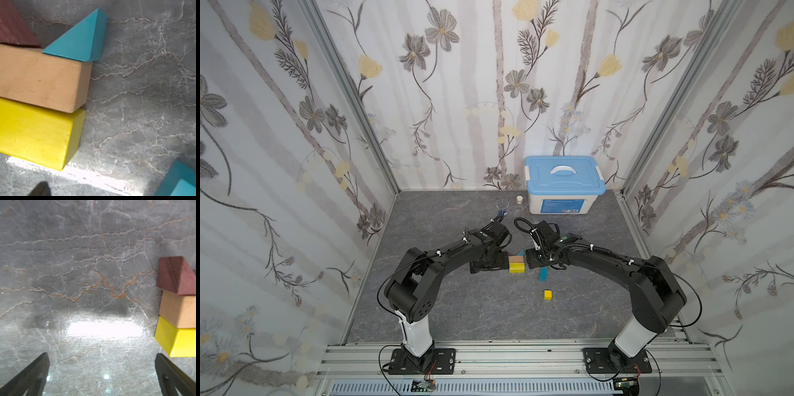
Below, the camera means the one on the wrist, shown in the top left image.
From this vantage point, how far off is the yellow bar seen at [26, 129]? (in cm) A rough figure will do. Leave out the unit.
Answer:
15
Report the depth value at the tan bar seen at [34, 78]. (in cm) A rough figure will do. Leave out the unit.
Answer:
14
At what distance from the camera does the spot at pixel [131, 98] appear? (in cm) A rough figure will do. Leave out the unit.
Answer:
16
